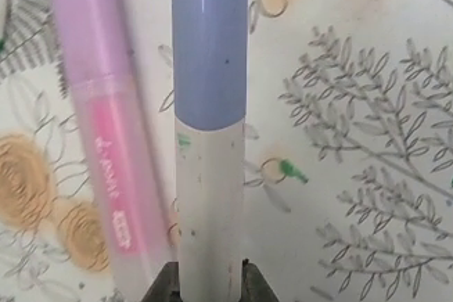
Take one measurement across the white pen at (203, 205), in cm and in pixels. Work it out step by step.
Real size ≈ 1.1 cm
Endpoints: (179, 205), (241, 205)
Size in the image = 241 - 179 = 62 px
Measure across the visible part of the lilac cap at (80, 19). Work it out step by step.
Real size ≈ 2.2 cm
Endpoints: (56, 25), (120, 11)
Size in the image = sqrt((120 - 56)^2 + (25 - 11)^2) = 66 px
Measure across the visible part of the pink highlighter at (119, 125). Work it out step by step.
Real size ≈ 2.2 cm
Endpoints: (80, 134), (143, 121)
Size in the image = sqrt((143 - 80)^2 + (134 - 121)^2) = 64 px
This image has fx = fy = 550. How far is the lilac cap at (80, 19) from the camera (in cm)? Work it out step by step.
Depth = focal length * real size / size in the image = 550 * 2.2 / 66 = 18.3 cm
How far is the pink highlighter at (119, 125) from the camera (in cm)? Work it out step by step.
Depth = focal length * real size / size in the image = 550 * 2.2 / 64 = 18.9 cm
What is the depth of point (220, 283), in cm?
10.2
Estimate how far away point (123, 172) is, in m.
0.18
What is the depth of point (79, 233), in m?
0.21
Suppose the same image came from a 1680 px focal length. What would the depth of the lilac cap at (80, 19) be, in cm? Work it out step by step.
Depth = focal length * real size / size in the image = 1680 * 2.2 / 66 = 56.0 cm
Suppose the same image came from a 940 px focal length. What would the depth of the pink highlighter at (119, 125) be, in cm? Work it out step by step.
Depth = focal length * real size / size in the image = 940 * 2.2 / 64 = 32.3 cm
